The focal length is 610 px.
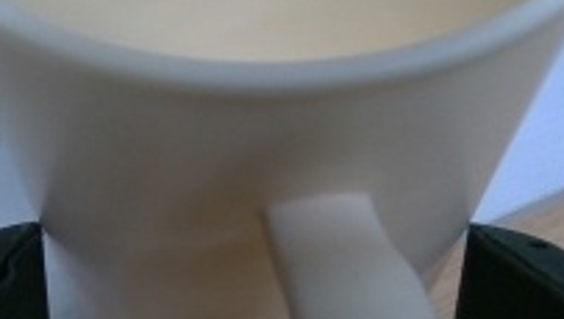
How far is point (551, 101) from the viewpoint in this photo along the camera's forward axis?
0.599 feet

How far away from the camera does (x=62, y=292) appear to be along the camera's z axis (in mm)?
132

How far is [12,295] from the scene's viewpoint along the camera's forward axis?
7.7 cm

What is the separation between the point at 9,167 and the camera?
0.154m

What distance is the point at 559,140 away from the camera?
6.86 inches

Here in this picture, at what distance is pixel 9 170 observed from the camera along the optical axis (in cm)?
15.3

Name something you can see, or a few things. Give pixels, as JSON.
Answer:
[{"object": "cup", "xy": [256, 159]}]
